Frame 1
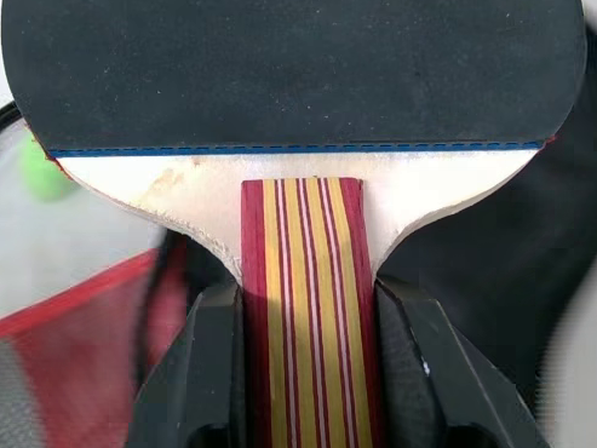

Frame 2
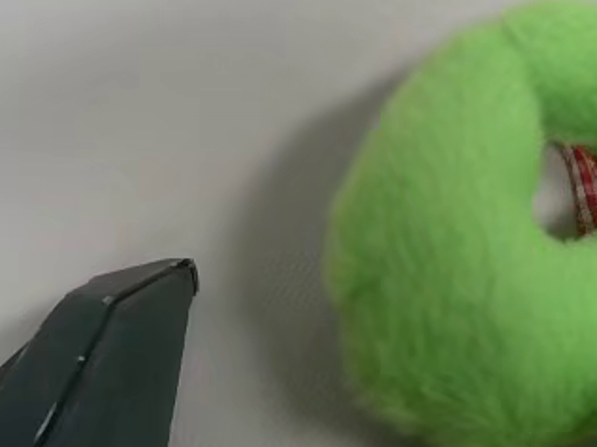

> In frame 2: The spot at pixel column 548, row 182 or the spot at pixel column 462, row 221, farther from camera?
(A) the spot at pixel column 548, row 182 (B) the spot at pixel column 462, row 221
(A)
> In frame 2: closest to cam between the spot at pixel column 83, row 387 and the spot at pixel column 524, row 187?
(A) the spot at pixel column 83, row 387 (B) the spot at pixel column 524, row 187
(A)
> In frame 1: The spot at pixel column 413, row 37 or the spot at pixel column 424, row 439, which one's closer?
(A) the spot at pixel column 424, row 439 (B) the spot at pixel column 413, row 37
(A)
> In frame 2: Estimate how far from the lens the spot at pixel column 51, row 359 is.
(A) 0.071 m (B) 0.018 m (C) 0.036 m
(A)
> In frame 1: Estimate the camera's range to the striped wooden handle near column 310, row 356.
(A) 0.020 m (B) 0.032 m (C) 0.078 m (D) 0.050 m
(C)
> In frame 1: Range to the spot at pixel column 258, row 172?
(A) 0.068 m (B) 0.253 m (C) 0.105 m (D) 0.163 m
(C)
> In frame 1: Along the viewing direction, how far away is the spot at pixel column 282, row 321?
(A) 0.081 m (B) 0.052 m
(A)
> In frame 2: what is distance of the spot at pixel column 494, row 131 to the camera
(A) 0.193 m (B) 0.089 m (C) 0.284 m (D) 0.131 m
(B)
